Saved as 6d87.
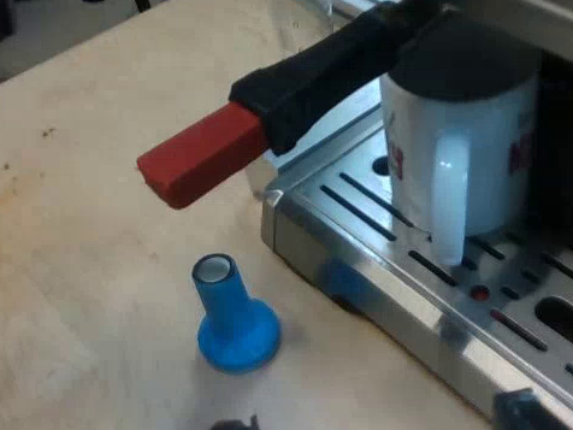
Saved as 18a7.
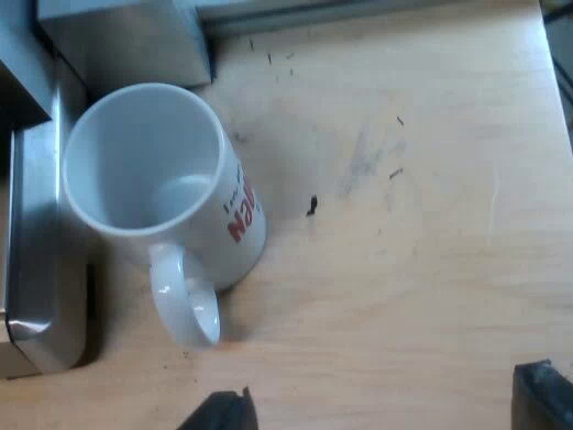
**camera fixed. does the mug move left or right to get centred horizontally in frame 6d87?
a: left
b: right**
a

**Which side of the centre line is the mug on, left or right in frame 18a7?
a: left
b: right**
a

